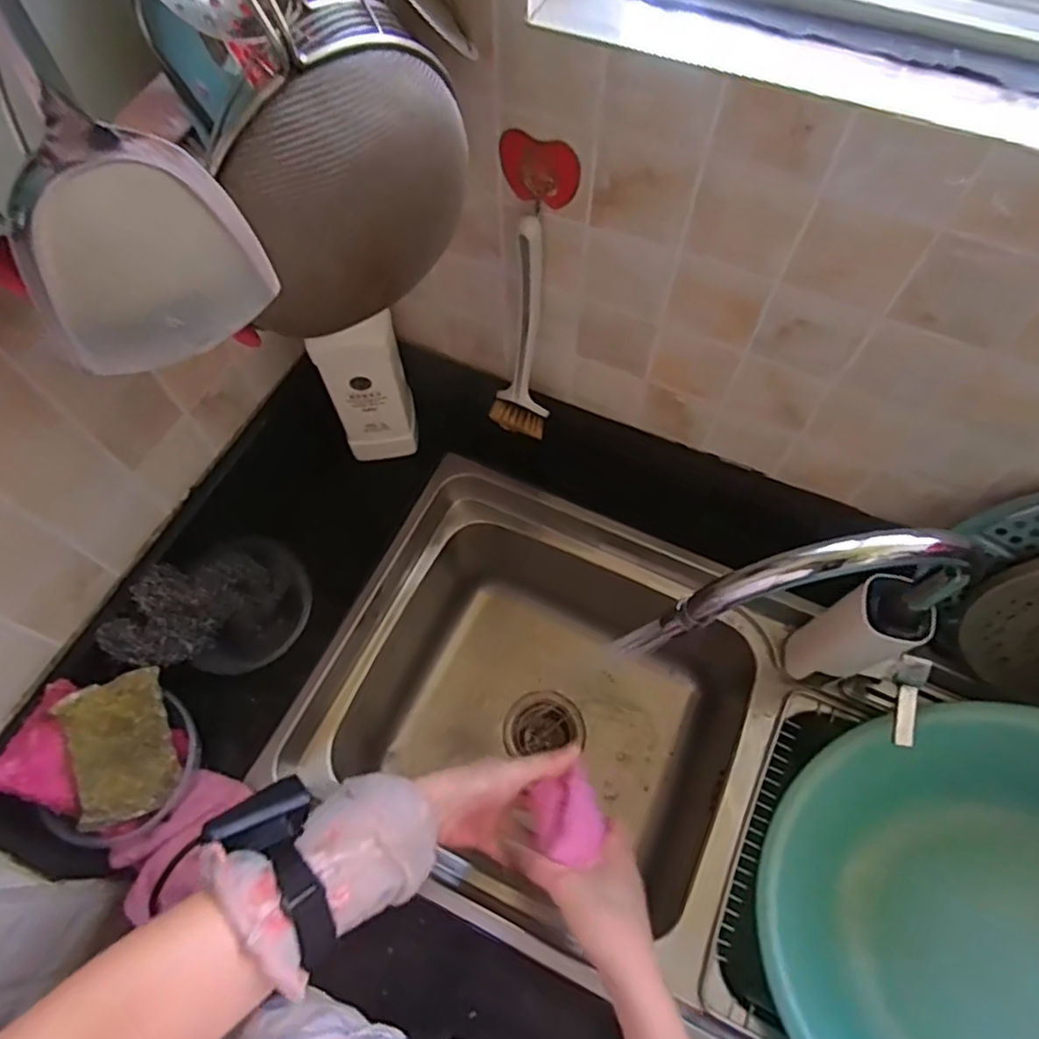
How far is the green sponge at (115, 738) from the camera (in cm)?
57.0
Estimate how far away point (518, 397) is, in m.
0.555
